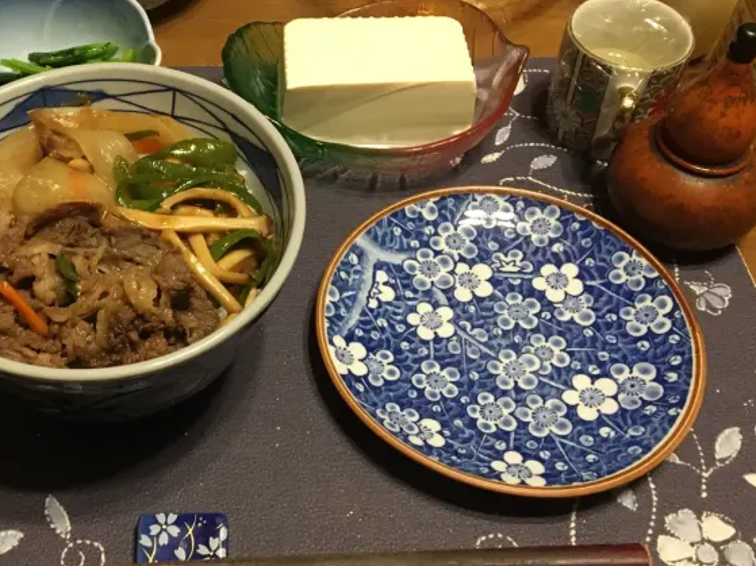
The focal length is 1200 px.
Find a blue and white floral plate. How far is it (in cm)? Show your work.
Position in the image: (511, 342)
Edges: (325, 280), (698, 404)
Size in the image = √((698 − 325)² + (404 − 280)²) = 393 px
True size ≈ 15.6 cm
Depth = focal length × true size / size in the image = 1200 × 15.6 / 393 = 47.6 cm
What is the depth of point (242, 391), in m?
0.47
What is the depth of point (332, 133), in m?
0.54
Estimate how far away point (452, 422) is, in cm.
45.3
